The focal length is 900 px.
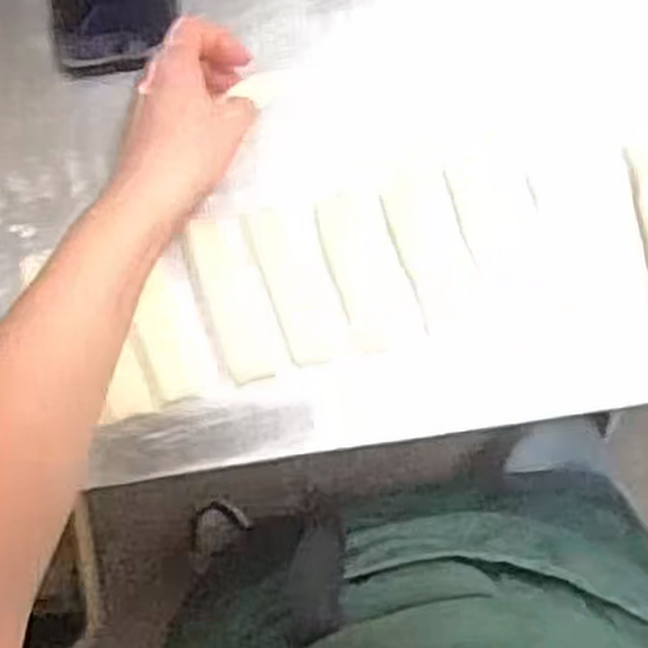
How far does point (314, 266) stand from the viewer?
1.776 ft

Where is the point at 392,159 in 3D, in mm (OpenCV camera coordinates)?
(41, -98, 537)

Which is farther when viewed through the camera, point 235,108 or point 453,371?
point 453,371

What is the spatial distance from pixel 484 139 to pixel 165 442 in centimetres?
26.4

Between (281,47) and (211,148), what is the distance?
124 mm

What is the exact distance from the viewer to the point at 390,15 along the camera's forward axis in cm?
55.2

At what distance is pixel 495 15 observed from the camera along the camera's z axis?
1.800ft

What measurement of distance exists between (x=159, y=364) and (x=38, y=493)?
179 mm

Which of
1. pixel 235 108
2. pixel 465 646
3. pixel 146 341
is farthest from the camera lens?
pixel 146 341

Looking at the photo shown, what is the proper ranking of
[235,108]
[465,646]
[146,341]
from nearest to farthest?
[465,646] → [235,108] → [146,341]

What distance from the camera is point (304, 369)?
1.799 feet

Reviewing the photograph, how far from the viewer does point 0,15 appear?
55.1 centimetres

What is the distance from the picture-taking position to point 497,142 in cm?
54.1

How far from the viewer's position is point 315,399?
1.817ft

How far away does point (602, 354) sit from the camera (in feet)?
1.816

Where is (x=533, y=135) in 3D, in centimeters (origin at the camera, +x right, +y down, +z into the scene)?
(12.4, -11.2, 54.3)

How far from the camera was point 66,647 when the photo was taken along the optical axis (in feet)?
2.502

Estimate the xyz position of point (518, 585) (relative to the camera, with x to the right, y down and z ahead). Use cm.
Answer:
(10.2, 13.7, 48.8)

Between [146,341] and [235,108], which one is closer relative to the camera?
[235,108]

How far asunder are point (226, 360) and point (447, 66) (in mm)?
221

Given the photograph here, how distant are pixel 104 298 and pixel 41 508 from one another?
0.095 m

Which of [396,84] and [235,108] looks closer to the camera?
[235,108]

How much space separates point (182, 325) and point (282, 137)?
127mm
